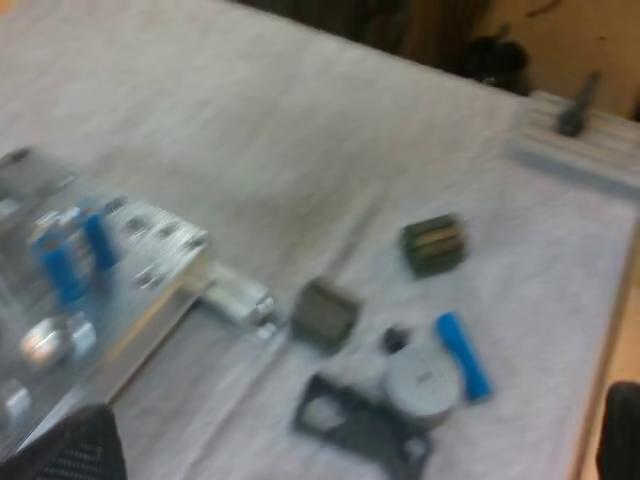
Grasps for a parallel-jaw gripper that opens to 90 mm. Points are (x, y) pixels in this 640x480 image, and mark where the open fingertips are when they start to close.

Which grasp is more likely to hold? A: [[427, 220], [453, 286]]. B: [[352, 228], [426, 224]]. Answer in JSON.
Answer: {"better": "A", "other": "finger_hits_object"}

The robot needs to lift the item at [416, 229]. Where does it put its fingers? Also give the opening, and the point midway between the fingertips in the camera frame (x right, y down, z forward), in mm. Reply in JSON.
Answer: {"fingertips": [[393, 260], [469, 244]], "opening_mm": 62, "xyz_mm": [76, 1, 466]}

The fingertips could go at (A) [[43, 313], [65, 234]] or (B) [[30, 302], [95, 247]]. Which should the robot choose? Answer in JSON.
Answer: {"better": "A", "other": "blocked"}

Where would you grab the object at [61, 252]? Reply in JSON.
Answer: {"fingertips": [[20, 282], [110, 275]]}

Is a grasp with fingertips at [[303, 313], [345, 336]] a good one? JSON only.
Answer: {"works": false, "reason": "too_narrow"}

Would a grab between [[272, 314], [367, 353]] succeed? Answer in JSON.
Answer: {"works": true}

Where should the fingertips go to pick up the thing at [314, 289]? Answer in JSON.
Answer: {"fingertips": [[285, 303], [363, 347]]}

